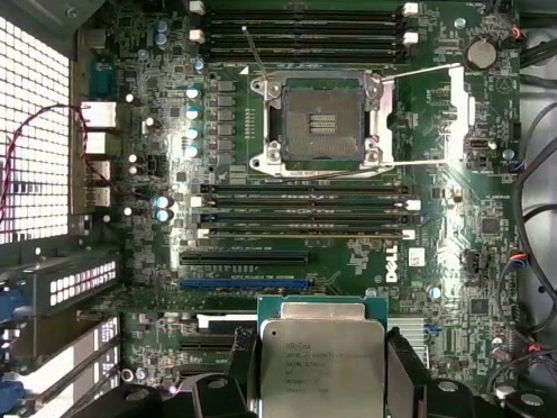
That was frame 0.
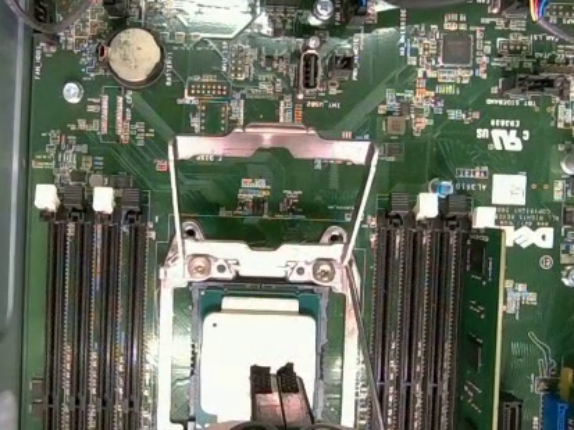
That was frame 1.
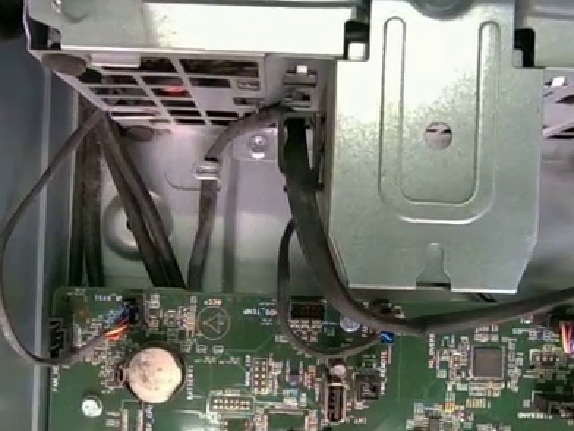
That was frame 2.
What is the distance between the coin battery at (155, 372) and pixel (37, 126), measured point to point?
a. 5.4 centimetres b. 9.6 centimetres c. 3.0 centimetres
b
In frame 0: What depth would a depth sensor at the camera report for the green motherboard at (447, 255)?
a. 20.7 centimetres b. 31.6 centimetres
b
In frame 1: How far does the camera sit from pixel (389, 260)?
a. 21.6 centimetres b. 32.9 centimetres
a
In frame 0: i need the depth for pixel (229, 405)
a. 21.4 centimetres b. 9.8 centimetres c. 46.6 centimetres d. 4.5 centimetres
b
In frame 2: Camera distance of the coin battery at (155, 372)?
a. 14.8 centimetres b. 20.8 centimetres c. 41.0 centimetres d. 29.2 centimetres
b
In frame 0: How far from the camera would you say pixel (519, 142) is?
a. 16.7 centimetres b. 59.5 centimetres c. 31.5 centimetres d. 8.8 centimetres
c
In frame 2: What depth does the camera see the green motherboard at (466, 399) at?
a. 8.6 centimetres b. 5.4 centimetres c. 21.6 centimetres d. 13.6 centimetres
c
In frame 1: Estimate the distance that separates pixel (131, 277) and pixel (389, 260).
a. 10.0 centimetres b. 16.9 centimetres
a
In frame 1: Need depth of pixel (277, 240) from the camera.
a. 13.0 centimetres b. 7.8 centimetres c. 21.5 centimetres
c
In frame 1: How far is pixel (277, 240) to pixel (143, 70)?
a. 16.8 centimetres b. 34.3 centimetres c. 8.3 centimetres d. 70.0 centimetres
c
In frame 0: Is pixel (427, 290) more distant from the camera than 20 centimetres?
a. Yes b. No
a
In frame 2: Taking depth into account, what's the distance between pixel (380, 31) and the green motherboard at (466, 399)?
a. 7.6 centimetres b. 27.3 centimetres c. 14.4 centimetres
c
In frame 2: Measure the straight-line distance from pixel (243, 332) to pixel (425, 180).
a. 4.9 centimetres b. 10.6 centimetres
b
